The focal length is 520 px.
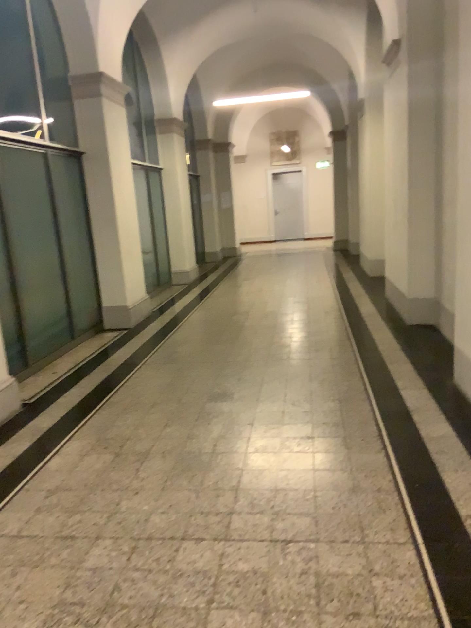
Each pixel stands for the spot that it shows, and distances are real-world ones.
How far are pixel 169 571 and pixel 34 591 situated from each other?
54 centimetres

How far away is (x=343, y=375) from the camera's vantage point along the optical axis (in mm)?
4281

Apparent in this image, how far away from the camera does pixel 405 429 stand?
10.6 feet

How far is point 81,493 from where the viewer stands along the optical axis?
2781 millimetres

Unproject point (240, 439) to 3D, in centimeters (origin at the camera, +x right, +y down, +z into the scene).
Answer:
(4, 83, 327)

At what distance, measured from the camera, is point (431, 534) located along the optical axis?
2230 millimetres

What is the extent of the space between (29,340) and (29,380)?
486 mm

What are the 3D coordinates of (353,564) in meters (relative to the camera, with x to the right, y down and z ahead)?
(0.48, 1.04, 2.09)

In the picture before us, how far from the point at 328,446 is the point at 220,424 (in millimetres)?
771

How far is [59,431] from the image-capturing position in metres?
3.57

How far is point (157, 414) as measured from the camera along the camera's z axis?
148 inches

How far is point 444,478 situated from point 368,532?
1.96 ft

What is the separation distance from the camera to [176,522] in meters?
2.46

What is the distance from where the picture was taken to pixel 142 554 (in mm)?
2254

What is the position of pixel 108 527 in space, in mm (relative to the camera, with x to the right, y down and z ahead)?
(-600, 1046, 2465)

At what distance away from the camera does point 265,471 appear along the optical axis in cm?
286

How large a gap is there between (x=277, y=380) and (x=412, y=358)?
122 cm

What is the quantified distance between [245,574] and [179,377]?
99.6 inches
